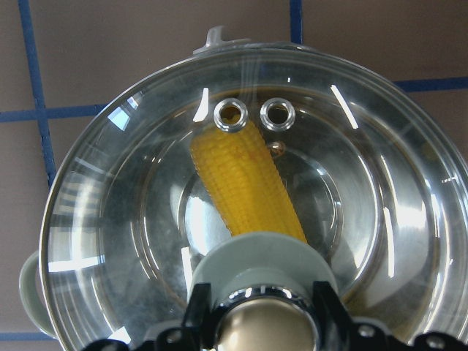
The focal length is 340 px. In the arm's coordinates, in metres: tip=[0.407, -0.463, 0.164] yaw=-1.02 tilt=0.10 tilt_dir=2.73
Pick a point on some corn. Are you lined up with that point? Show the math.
Corn: pixel (238, 172)
Spot straight below the gripper: (261, 300)
Gap right in the picture: about -0.016 m
Gap up in the picture: about 0.052 m
Picture right, in the arm's axes = (cos(yaw), sin(yaw)) = (cos(-1.02), sin(-1.02)) = (0.523, -0.852)
Picture up, in the arm's axes = (-sin(yaw), cos(yaw)) = (0.852, 0.523)
Move = gap right * picture right + gap up * picture up = -0.016 * (0.523, -0.852) + 0.052 * (0.852, 0.523) = (0.036, 0.041) m
Target = tip + move = (0.407, -0.463) + (0.036, 0.041) = (0.443, -0.422) m
Distance to move = sqrt(0.036^2 + 0.041^2) = 0.055 m
Lined up (within 0.02 m)? 0.055 >= 0.02, so no
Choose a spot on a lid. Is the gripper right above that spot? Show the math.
Lid: pixel (373, 177)
Spot straight below the gripper: (261, 300)
Gap right in the picture: about 0.080 m
Gap up in the picture: about 0.044 m
Picture right, in the arm's axes = (cos(yaw), sin(yaw)) = (cos(-1.02), sin(-1.02)) = (0.523, -0.852)
Picture up, in the arm's axes = (-sin(yaw), cos(yaw)) = (0.852, 0.523)
Move = gap right * picture right + gap up * picture up = 0.080 * (0.523, -0.852) + 0.044 * (0.852, 0.523) = (0.079, -0.045) m
Target = tip + move = (0.407, -0.463) + (0.079, -0.045) = (0.486, -0.508) m
Distance to move = sqrt(0.079^2 + (-0.045)^2) = 0.091 m
Lined up (within 0.02 m)? 0.091 >= 0.02, so no
